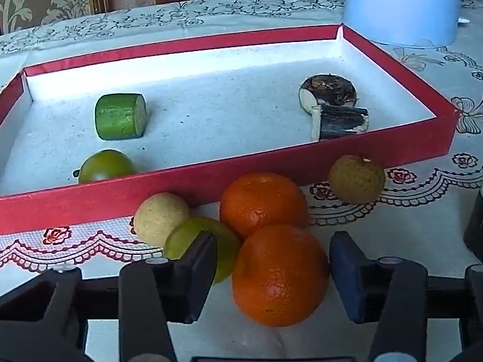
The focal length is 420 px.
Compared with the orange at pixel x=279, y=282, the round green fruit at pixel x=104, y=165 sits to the left in the photo.
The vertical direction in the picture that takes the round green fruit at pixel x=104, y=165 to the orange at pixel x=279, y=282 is down.
